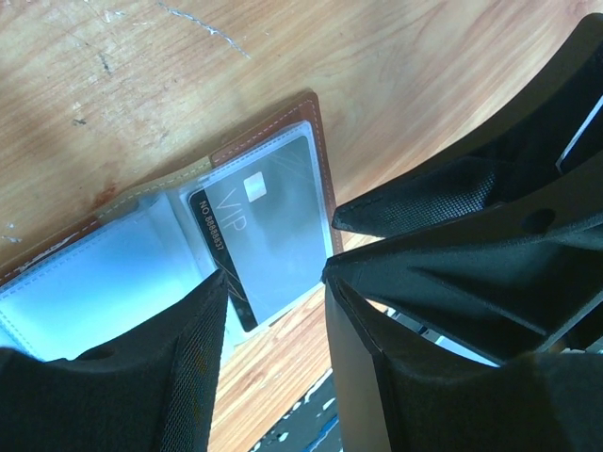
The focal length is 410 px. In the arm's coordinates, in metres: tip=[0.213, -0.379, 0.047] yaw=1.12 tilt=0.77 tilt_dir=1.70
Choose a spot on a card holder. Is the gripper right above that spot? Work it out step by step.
Card holder: at (139, 234)
Spot straight below the gripper: (237, 252)
Offset right in the image: about -0.038 m
Offset up in the image: about 0.021 m
Image right, in the arm's axes = (cos(yaw), sin(yaw)) = (cos(1.12), sin(1.12)) = (0.436, 0.900)
Image up, in the arm's axes = (-sin(yaw), cos(yaw)) = (-0.900, 0.436)
Move = offset right * image right + offset up * image up = -0.038 * (0.436, 0.900) + 0.021 * (-0.900, 0.436) = (-0.035, -0.025) m
Target = tip + move = (0.213, -0.379) + (-0.035, -0.025) = (0.178, -0.404) m
Length of the move = sqrt((-0.035)^2 + (-0.025)^2) = 0.043 m
Lined up (within 0.02 m)? 0.043 >= 0.02, so no
